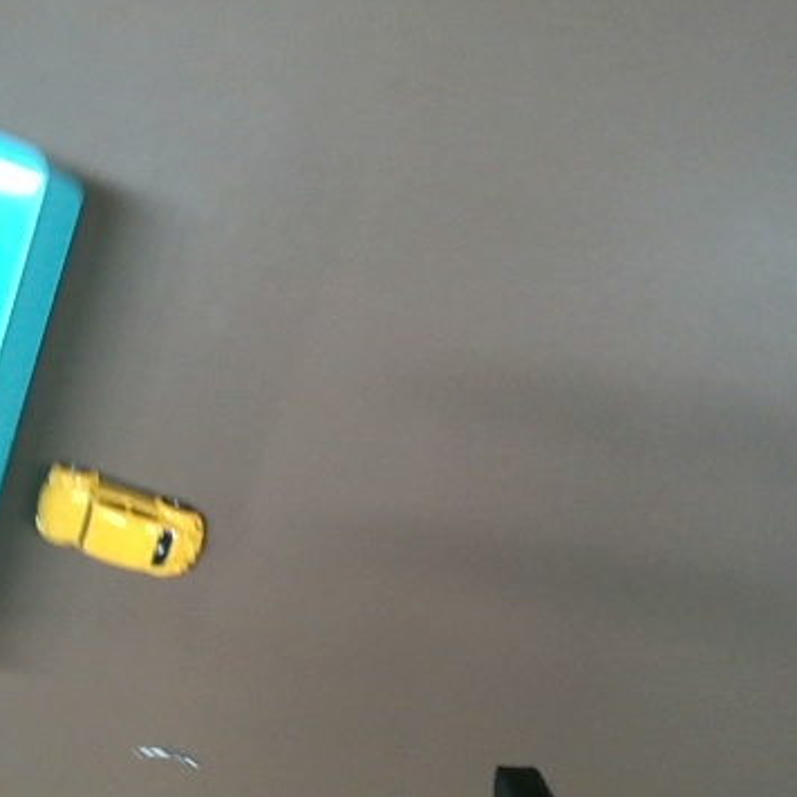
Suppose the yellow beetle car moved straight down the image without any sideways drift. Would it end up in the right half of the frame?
no
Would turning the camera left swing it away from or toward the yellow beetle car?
toward
